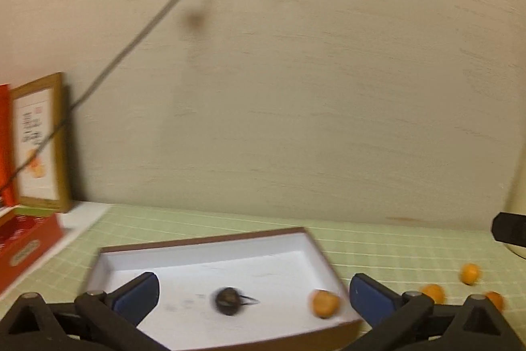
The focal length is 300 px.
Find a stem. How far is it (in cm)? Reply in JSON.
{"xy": [228, 300], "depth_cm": 34.9}
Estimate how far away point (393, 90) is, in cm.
47.0
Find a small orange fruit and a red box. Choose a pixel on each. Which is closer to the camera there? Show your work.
Small orange fruit: pixel (323, 302), depth ~ 33.3 cm
Red box: pixel (6, 253), depth ~ 37.0 cm
Comparison: 33.3 < 37.0
Answer: small orange fruit
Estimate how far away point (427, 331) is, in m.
0.081
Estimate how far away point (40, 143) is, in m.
0.608
